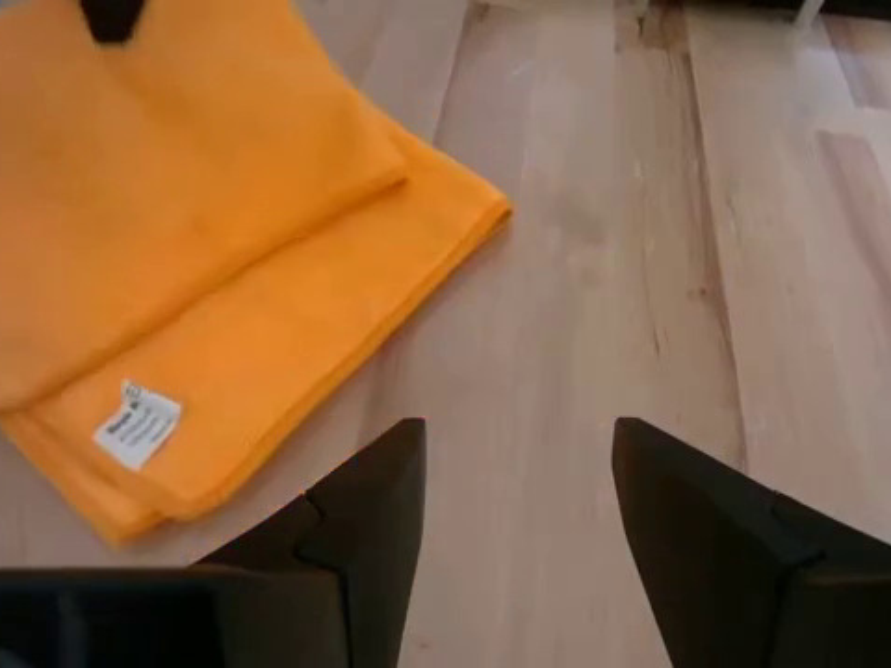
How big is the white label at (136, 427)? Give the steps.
Real span ≈ 2.4 cm
Edge pixels: (118, 459), (156, 393)
Apparent span = √((156 - 118)² + (459 - 393)²) = 76 px
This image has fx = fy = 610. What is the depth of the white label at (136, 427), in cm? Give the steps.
Depth = focal length × real span / apparent span = 610 × 2.4 / 76 = 19.3 cm
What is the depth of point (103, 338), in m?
0.205
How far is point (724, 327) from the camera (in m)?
0.247
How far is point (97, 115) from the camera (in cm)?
21.6
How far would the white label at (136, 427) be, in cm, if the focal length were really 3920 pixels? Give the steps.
Depth = focal length × real span / apparent span = 3920 × 2.4 / 76 = 123.8 cm
